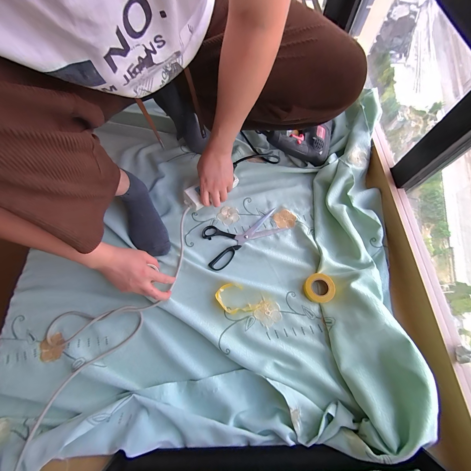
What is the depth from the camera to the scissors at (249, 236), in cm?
57.6
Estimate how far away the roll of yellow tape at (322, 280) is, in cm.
50.8
